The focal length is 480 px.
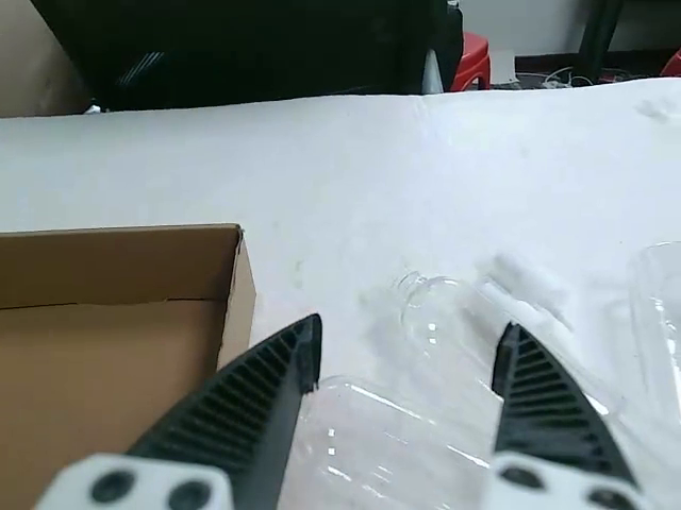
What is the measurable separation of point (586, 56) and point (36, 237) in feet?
8.063

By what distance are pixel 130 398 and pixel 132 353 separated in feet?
0.086

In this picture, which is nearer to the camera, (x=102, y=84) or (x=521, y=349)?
(x=521, y=349)

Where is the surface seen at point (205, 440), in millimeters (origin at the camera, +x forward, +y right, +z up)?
(88, -26, -34)

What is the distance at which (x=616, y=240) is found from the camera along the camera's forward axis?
29.1cm

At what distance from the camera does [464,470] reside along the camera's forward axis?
7.99 inches

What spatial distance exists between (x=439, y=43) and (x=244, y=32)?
10.55 inches

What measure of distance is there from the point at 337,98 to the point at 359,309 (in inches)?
9.47

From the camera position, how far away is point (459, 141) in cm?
37.3

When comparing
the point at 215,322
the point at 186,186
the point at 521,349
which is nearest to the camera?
the point at 521,349

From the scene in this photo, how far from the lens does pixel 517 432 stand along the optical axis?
8.6cm

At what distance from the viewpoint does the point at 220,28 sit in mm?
589

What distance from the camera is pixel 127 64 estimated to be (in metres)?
0.625

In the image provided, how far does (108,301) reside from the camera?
10.50 inches

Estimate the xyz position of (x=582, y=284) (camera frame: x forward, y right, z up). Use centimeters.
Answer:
(26.9, 12.9, -1.6)

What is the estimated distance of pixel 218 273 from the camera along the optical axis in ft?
0.824

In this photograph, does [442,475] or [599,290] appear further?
[599,290]
